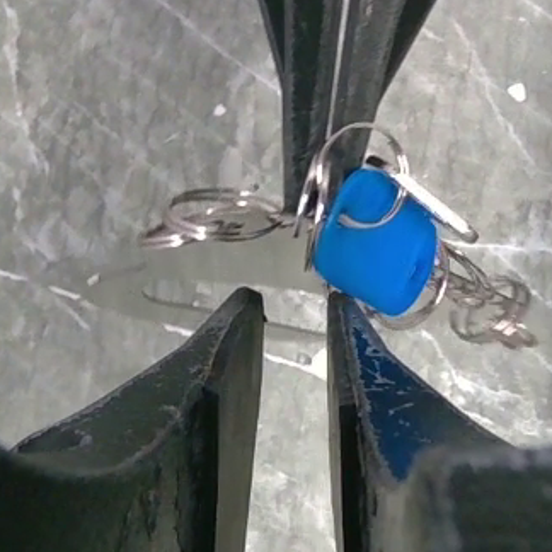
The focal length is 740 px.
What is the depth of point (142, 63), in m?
0.40
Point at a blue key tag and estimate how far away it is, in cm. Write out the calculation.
Location: (372, 261)
Endpoints: (329, 215), (433, 269)
Apparent span = √((433 - 329)² + (269 - 215)²) = 117 px
Physical span ≈ 2.0 cm
Distance from the camera = focal length × physical span / apparent span = 740 × 2.0 / 117 = 12.6 cm
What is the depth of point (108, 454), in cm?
7.1
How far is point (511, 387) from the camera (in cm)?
35.8
